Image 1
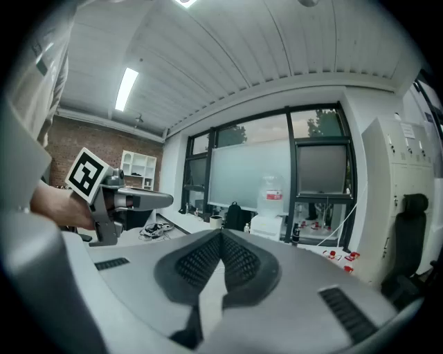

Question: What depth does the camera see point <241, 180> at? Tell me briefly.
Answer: That's 1.89 m.

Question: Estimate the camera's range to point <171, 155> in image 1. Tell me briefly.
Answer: Approximately 2.86 m.

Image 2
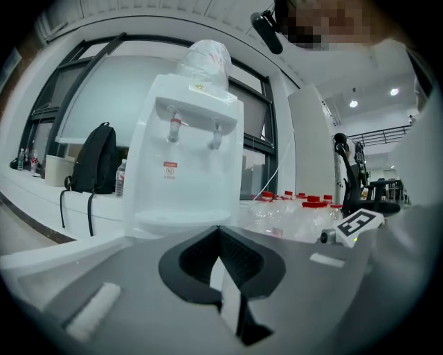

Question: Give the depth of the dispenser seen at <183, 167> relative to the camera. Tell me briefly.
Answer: Roughly 0.26 m from the viewpoint.

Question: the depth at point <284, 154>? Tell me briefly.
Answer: Looks like 1.17 m.

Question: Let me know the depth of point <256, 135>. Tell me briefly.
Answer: Point <256, 135> sits about 1.36 m away.

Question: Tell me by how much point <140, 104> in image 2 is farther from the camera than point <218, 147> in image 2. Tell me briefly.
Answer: The gap is 0.46 m.

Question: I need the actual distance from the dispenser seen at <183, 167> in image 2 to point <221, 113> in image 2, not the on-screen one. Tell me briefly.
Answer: Best guess: 0.19 m.

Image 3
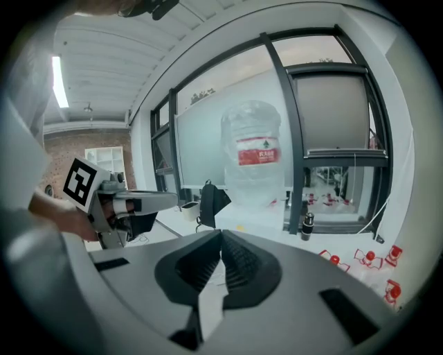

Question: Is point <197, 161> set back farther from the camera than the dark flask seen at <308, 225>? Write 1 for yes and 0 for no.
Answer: 1

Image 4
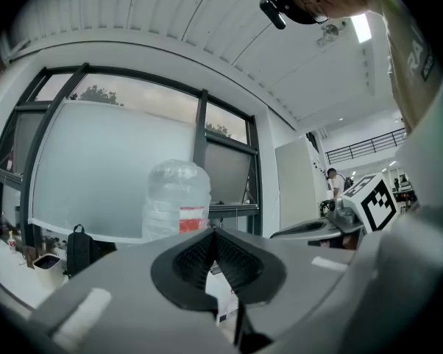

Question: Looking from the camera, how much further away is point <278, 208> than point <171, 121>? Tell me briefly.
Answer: About 0.21 m further away.

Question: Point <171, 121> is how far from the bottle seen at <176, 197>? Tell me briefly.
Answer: The distance is about 1.00 m.

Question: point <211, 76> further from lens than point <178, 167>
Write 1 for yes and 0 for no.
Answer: 1

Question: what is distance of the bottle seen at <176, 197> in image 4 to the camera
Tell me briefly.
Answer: 0.34 m or so.

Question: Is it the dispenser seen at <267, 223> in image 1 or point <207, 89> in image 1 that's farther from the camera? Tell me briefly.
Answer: The farther one is point <207, 89> in image 1.

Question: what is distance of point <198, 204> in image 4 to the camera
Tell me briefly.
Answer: Approximately 0.40 m.

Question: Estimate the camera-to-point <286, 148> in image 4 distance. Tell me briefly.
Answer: 1.24 m from the camera.

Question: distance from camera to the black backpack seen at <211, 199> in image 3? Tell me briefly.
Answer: Looks like 1.11 m.

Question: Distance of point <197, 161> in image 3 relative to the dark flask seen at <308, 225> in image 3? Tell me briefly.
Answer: My estimate is 1.44 m.

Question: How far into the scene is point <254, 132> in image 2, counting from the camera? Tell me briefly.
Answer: It's 1.34 m away.

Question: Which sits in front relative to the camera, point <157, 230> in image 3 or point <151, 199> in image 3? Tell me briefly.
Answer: Point <151, 199> in image 3.

